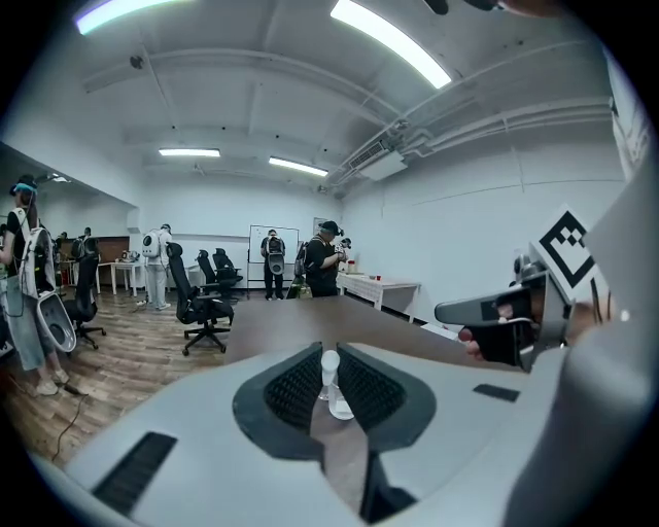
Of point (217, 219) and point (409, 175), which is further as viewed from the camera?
point (217, 219)

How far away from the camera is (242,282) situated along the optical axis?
160.85 inches

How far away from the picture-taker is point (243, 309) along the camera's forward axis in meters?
0.86

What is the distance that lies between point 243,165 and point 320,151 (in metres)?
2.09

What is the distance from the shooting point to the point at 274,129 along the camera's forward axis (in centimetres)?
251.9

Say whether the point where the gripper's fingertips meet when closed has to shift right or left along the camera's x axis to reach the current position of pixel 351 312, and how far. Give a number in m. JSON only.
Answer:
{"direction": "right", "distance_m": 0.131}

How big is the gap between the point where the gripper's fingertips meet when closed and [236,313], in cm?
88.9

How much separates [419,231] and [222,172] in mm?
5123

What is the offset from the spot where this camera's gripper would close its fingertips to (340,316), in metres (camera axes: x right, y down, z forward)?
(0.055, 0.246, 0.756)

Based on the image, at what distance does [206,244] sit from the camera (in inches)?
143.76

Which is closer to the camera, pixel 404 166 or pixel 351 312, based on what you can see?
pixel 351 312

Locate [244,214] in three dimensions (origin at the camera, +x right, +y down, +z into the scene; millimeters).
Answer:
(-2426, -1434, 4031)

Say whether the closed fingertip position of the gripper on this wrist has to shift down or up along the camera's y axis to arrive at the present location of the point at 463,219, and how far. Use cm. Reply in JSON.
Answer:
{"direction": "up", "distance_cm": 75.3}

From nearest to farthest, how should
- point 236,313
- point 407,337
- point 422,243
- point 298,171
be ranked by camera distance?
point 407,337, point 236,313, point 422,243, point 298,171

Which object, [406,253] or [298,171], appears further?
[298,171]

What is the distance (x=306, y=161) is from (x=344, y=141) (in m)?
1.04

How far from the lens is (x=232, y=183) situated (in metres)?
3.77

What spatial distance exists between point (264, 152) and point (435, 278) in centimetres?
451.3

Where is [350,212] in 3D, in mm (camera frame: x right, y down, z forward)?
(670, -1639, 4732)

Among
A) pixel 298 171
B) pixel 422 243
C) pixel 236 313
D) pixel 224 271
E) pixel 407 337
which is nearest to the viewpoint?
pixel 407 337

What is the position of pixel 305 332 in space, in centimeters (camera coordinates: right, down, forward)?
(-10.8, 30.8, 66.1)

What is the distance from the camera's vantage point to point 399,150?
2.30 meters

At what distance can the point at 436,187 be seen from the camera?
232.5 centimetres

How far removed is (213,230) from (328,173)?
3510 mm

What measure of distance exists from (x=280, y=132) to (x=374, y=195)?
2.69 meters

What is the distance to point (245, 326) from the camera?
2.156 ft

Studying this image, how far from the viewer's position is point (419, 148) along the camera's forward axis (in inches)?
80.15
